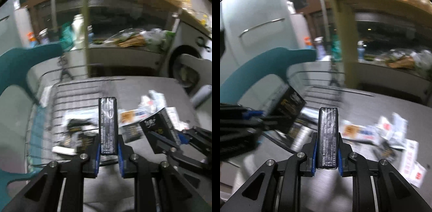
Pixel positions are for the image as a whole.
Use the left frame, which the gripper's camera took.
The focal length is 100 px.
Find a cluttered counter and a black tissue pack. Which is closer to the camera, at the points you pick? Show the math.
Cluttered counter: at (133, 41), depth ≈ 78.7 cm
Black tissue pack: at (108, 125), depth ≈ 11.5 cm
Comparison: 11.5 < 78.7
Closer to the camera: black tissue pack
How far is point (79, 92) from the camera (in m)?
0.426
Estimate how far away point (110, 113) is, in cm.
11.9
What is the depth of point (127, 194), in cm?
21.1
